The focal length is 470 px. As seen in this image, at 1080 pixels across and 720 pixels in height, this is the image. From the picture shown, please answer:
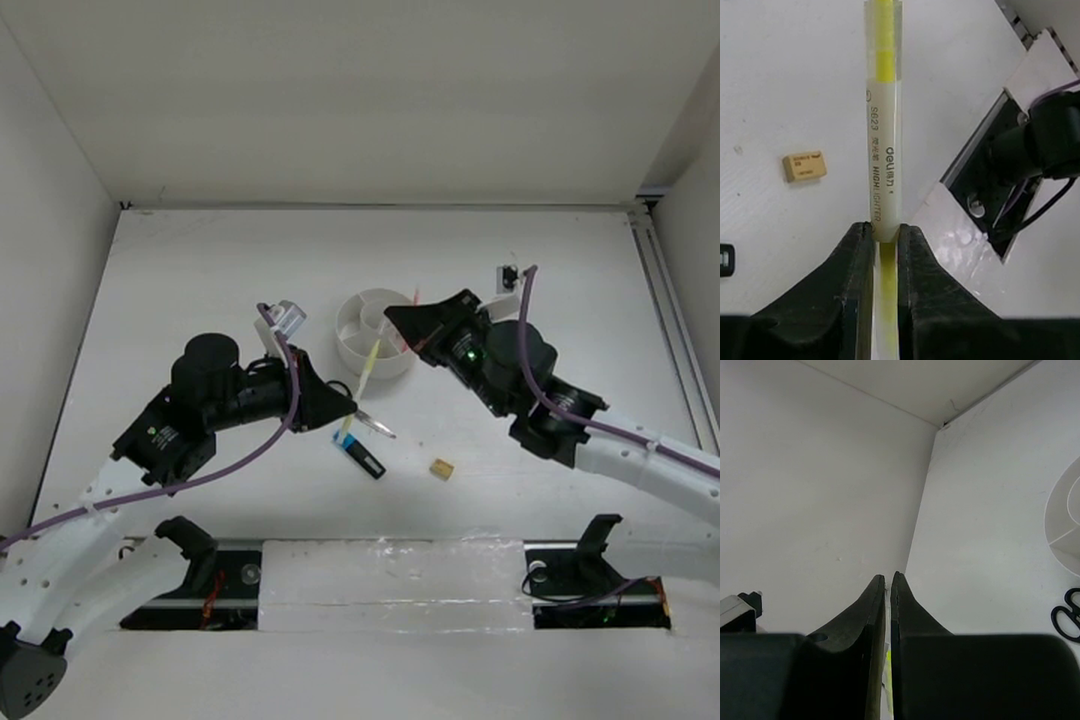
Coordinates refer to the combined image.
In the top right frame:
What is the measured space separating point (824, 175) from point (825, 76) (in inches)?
4.03

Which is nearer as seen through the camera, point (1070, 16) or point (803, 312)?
point (803, 312)

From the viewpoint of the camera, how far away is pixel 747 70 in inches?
15.79

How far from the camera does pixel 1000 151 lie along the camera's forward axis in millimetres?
558

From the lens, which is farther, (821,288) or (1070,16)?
(1070,16)

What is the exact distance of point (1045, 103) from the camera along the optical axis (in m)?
0.488

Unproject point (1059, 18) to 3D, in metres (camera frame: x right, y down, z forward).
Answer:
(0.255, -0.257, 0.747)

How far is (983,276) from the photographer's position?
52.6cm

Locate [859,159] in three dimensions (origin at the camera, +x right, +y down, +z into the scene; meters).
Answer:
(-0.039, -0.019, 0.455)

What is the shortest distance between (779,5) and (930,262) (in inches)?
15.57

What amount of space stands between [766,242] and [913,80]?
0.255 meters

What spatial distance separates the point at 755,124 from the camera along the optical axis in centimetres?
39.4

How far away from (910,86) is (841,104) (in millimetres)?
102

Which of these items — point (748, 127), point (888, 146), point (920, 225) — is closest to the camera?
point (888, 146)

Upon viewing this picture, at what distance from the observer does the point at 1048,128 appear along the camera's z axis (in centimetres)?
48.4

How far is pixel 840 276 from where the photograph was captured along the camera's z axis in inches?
3.90

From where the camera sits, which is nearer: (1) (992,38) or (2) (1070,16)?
(1) (992,38)

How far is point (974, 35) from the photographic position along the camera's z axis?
0.631 meters

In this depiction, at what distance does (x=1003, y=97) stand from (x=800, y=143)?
329 millimetres

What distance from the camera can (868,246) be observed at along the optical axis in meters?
0.120

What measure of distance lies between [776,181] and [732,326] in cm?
37.0

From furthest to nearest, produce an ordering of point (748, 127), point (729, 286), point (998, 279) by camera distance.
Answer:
point (998, 279)
point (748, 127)
point (729, 286)

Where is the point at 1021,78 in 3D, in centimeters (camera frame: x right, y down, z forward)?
(17.4, -14.6, 67.6)
